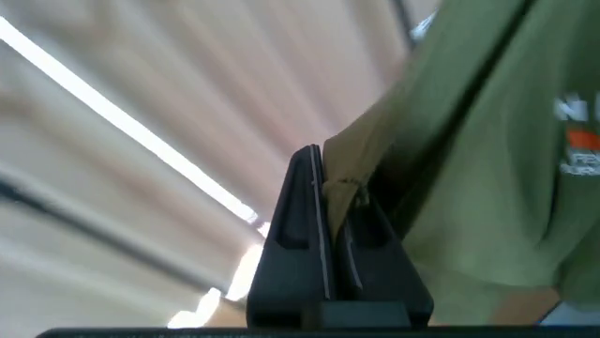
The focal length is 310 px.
Prompt: Tell me how far into the scene point <108, 33> sits, measured from the camera. Measure in millimeters. Reply in plain English.
Response: About 650 mm.

Prompt: Tell me how far into the scene point <191, 92> sits, measured from the camera. Measure in millimeters. Reply in plain English.
Response: About 765 mm.

Prompt: Tell me how far into the scene point <15, 165> sits, measured from the camera. Measure in millimeters. Reply in plain English.
Response: About 656 mm.

Prompt: Tell me how far into the scene point <31, 252> sits, measured from the camera. Measure in millimeters. Reply in plain English.
Response: About 762 mm.

Prompt: Tell me how far into the scene point <107, 72> sits, measured from the camera. Measure in millimeters. Reply in plain English.
Response: About 665 mm.

Prompt: Tell me how far into the scene point <101, 130> sits, measured from the camera. Measure in millimeters. Reply in plain English.
Response: About 712 mm.

Prompt: Looking at this photo, what's the depth of point <172, 99>, in millimeters? Reply in plain English.
Response: Around 771 mm.

